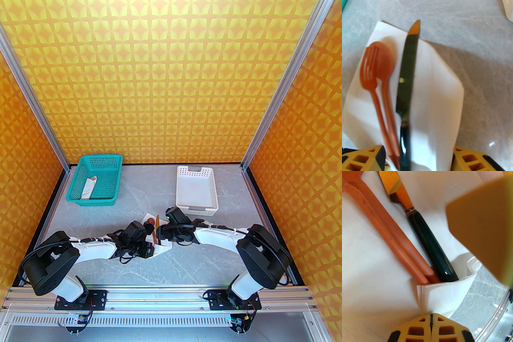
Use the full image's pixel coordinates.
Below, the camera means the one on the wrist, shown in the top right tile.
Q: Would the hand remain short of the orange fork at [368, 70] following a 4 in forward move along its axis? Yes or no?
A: No
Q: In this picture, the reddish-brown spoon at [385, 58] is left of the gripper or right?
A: Left
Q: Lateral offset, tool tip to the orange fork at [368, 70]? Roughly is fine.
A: Left by 2 in
